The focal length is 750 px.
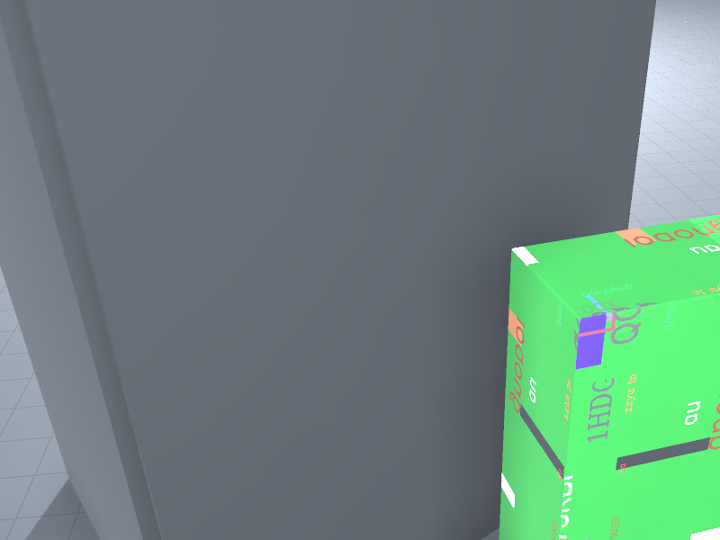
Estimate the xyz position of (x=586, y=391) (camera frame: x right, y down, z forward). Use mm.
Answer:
(84, 45, 278)

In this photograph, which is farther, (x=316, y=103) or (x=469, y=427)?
(x=469, y=427)

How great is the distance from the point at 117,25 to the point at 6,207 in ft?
0.415

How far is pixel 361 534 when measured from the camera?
342 mm

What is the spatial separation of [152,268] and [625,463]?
200 millimetres

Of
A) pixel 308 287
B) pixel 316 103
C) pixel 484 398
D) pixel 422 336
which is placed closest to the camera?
pixel 316 103

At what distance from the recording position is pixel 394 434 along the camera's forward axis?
1.083 ft

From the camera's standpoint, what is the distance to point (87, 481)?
373mm

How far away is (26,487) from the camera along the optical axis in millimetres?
461

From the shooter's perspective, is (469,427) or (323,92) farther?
(469,427)

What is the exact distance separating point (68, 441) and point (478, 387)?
21.3 centimetres

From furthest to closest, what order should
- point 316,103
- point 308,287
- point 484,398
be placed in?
point 484,398 > point 308,287 > point 316,103

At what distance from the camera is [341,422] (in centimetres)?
30.8

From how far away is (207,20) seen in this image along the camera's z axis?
214 millimetres

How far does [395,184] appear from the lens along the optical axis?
0.911ft

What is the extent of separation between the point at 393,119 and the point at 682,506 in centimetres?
20.8

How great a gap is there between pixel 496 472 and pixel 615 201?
15.0cm

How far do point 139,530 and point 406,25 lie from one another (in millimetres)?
204

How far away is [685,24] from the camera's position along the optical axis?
1.538 m

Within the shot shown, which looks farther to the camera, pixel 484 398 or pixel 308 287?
pixel 484 398

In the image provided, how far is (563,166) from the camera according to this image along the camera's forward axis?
0.331m

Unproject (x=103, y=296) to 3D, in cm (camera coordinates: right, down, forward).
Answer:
(-7.7, 0.8, 22.6)

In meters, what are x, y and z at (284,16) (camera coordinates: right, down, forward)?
(-0.023, -0.077, 0.228)
